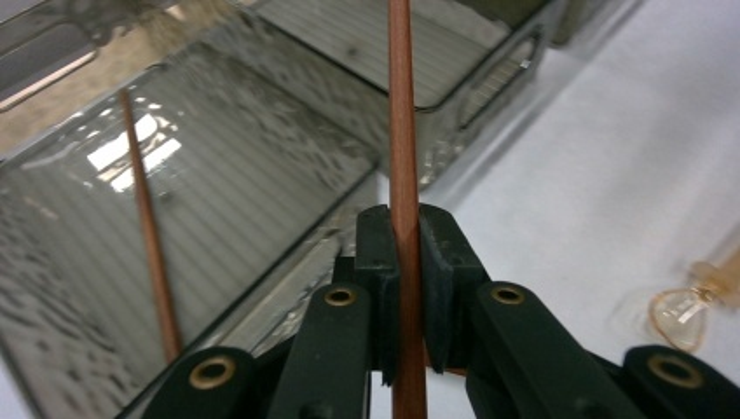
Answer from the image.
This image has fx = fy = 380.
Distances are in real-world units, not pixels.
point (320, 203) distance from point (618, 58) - 10.2in
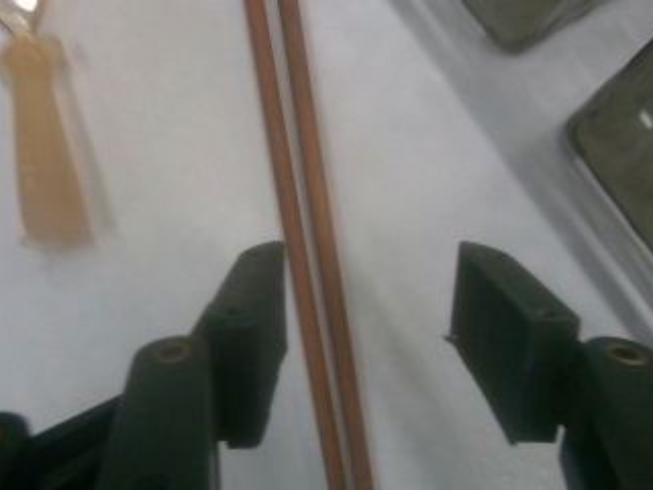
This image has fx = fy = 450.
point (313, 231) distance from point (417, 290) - 1.7in
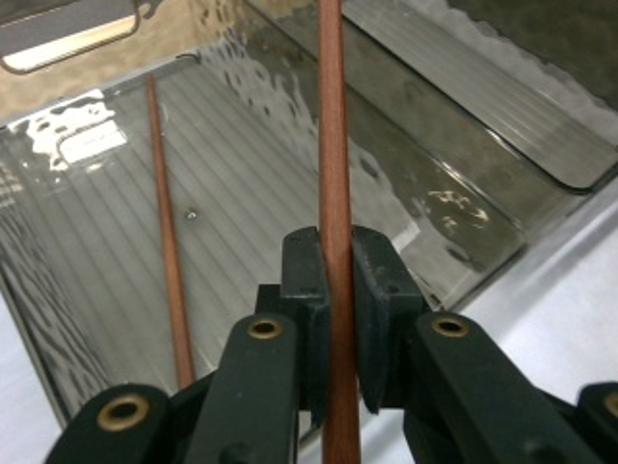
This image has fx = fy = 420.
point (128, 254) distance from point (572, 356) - 9.0in
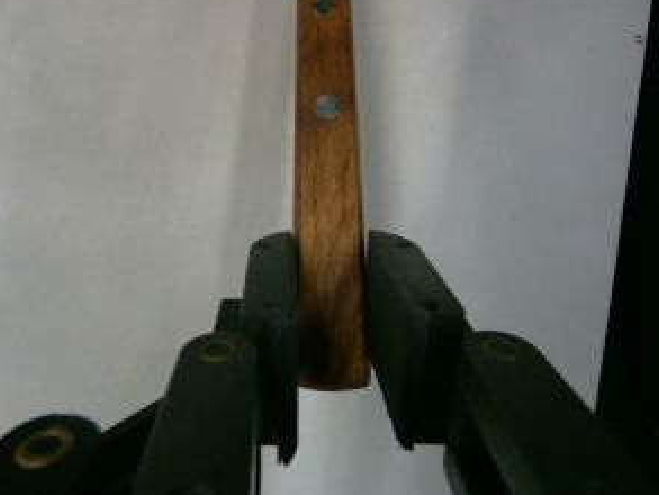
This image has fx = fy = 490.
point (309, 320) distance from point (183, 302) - 3.0in
